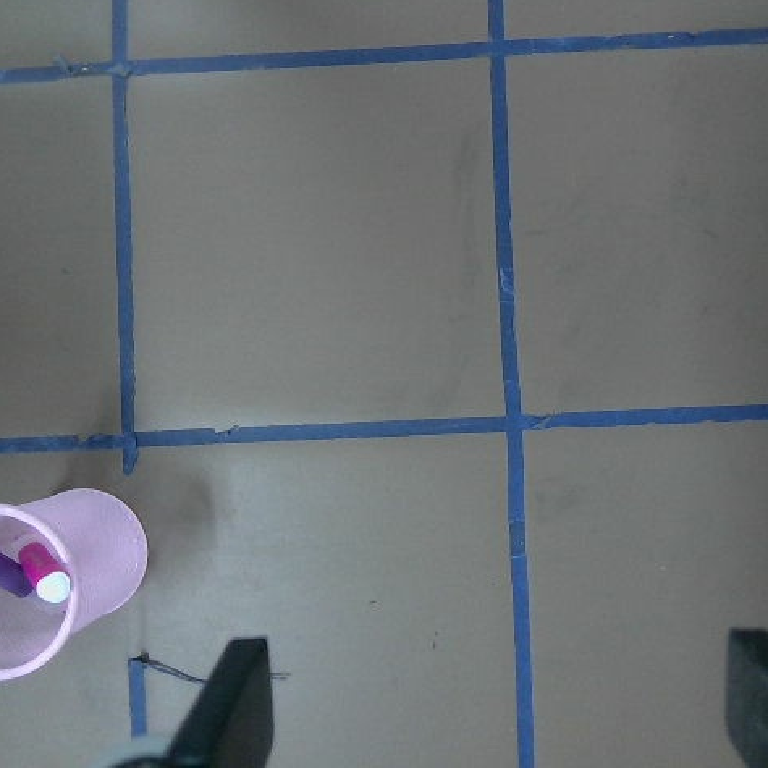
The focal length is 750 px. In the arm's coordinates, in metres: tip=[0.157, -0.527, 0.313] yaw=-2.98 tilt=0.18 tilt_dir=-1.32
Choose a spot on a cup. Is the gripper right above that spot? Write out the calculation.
Cup: at (88, 558)
Where the gripper would land: (468, 507)
Gap right in the image: about -0.204 m
Gap up in the image: about -0.016 m
Image right, in the arm's axes = (cos(yaw), sin(yaw)) = (cos(-2.98), sin(-2.98)) = (-0.987, -0.161)
Image up, in the arm's axes = (-sin(yaw), cos(yaw)) = (0.161, -0.987)
Move = gap right * image right + gap up * image up = -0.204 * (-0.987, -0.161) + (-0.016) * (0.161, -0.987) = (0.199, 0.049) m
Target = tip + move = (0.157, -0.527) + (0.199, 0.049) = (0.356, -0.478) m
Length of the move = sqrt(0.199^2 + 0.049^2) = 0.205 m
Lined up (within 0.02 m)? 0.205 >= 0.02, so no
